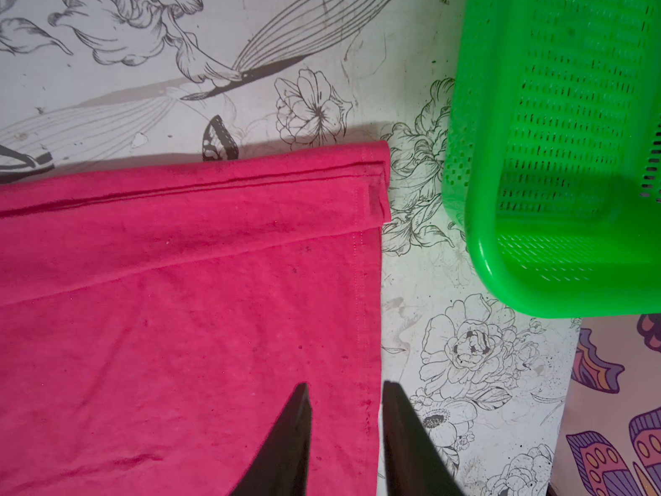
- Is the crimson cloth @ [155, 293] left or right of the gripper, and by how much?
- Left: 14.2 cm.
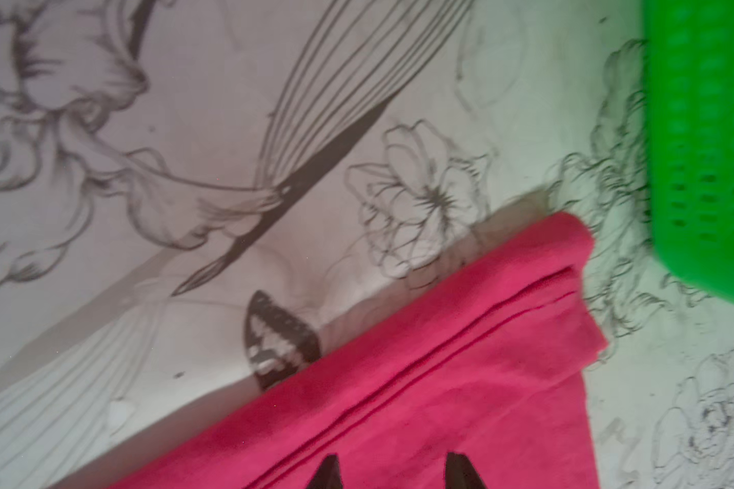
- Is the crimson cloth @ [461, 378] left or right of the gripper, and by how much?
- Right: 2.3 cm.
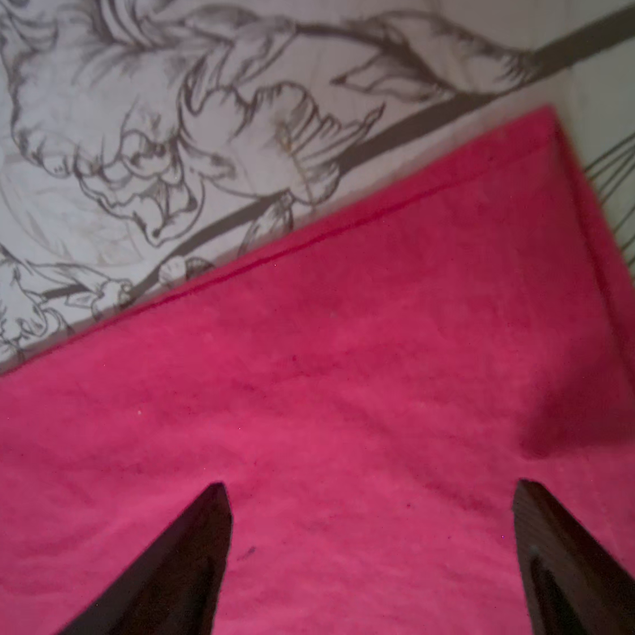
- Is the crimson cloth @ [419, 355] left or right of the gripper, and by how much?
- Right: 1.1 cm.
